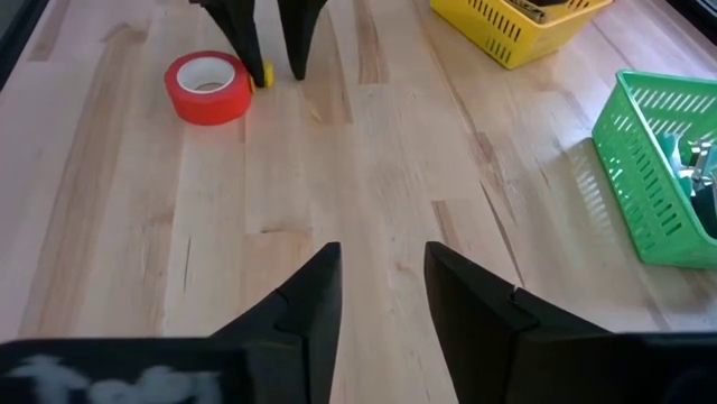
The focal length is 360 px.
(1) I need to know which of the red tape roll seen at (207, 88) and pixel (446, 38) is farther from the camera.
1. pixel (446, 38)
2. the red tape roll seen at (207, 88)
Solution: 1
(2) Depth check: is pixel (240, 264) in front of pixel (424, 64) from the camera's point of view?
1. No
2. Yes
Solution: 2
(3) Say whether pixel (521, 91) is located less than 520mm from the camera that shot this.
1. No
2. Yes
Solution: 2
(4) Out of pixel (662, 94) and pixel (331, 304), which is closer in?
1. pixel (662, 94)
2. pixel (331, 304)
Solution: 2
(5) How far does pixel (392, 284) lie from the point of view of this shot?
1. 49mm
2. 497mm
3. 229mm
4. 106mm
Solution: 3
